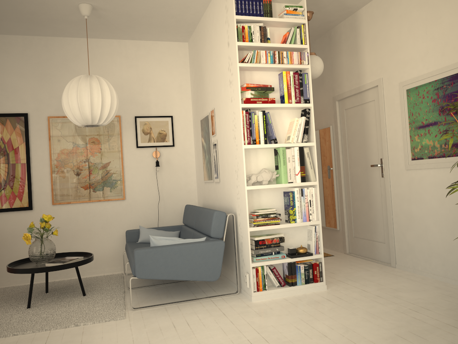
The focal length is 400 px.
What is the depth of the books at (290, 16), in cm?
372.9
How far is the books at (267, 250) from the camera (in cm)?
354.8
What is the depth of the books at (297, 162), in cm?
367.5
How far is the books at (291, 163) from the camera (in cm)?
367.8
